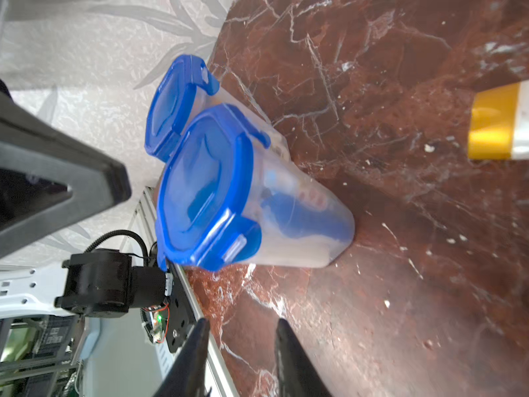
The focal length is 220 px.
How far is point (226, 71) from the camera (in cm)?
43.8
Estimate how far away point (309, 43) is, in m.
0.290
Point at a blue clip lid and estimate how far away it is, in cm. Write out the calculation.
Pixel: (206, 236)
Edge pixels: (208, 270), (209, 108)
Size in the image = sqrt((209 - 208)^2 + (270 - 108)^2) = 162 px
Real size: about 8.1 cm
Depth = focal length * real size / size in the image = 220 * 8.1 / 162 = 11.0 cm
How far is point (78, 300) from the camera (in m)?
0.292
